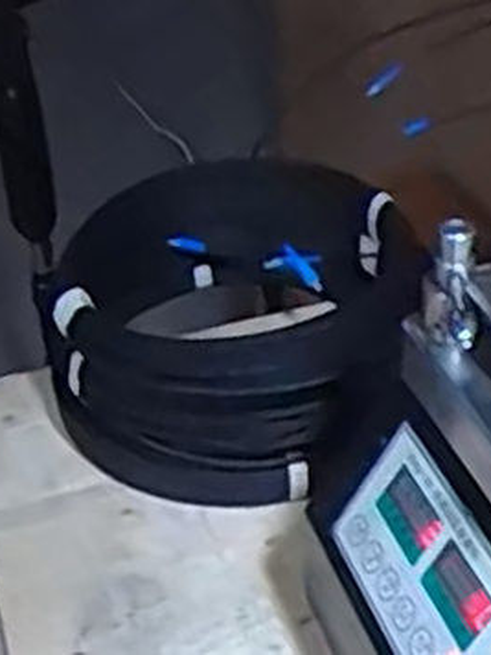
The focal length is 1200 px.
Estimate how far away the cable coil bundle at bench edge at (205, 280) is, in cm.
98.8
